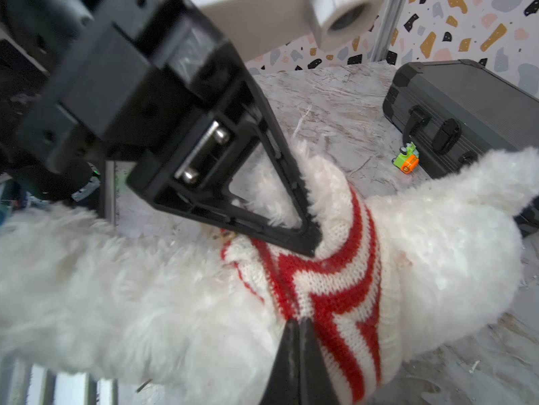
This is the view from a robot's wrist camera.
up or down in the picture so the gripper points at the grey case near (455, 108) Up.
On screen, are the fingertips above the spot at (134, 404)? Yes.
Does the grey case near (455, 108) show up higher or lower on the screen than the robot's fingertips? Higher.
